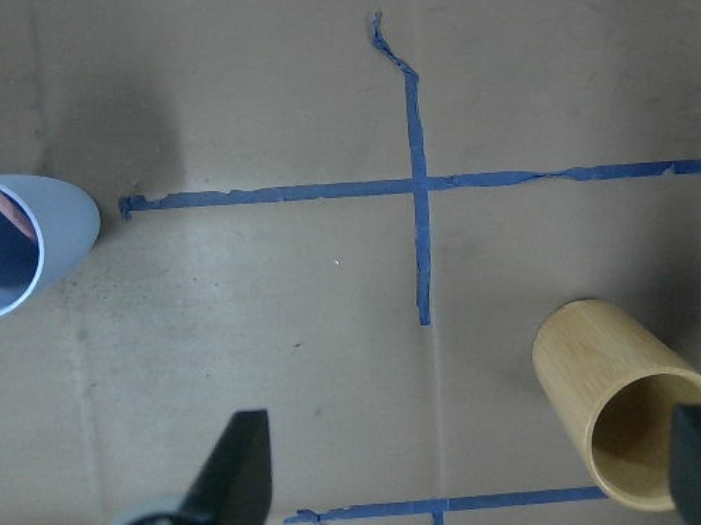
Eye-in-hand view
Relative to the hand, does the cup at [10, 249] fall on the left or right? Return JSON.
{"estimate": "left"}

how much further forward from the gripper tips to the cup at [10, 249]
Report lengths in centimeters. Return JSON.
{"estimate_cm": 26.7}

